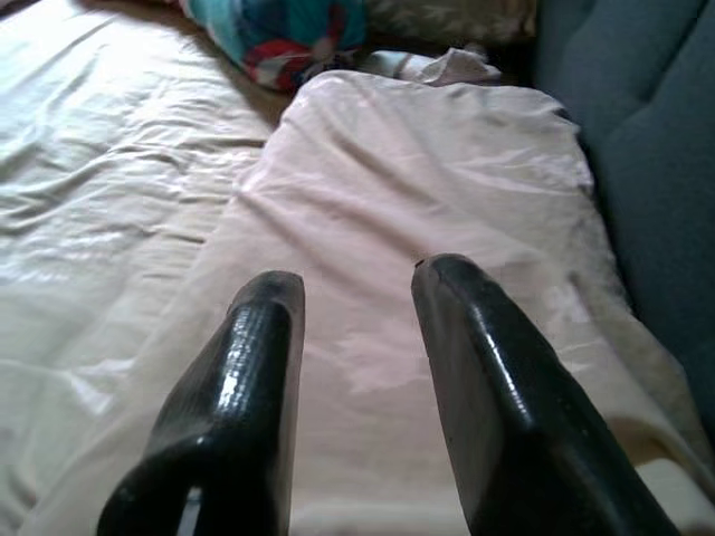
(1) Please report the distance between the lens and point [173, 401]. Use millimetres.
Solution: 61 millimetres
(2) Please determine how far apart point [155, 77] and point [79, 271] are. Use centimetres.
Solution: 46.1 centimetres
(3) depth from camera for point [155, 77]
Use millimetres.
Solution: 798 millimetres
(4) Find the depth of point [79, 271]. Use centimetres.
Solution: 49.8 centimetres
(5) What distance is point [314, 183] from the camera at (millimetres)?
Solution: 420 millimetres
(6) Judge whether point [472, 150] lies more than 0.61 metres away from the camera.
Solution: nope
